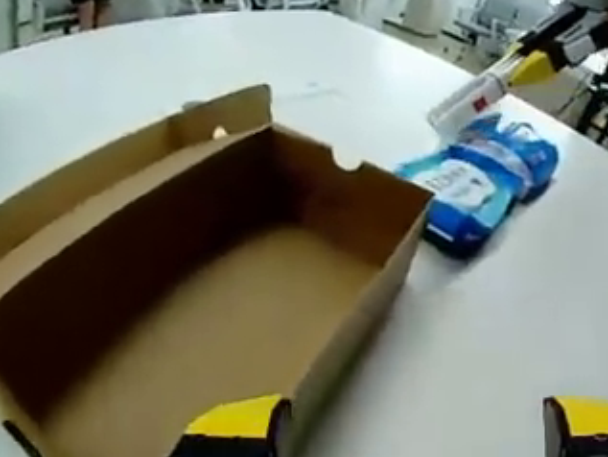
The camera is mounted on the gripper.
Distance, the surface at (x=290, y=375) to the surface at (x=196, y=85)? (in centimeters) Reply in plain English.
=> Looks like 50 cm.
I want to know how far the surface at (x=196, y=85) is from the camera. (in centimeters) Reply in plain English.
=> Roughly 61 cm.
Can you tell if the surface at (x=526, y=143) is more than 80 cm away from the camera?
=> No.
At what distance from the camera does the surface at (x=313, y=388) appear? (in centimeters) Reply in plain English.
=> 20 cm.
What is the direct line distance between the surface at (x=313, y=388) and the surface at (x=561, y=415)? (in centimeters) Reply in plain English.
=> Roughly 14 cm in a straight line.
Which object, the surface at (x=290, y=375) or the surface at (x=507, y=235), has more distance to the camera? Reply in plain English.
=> the surface at (x=507, y=235)
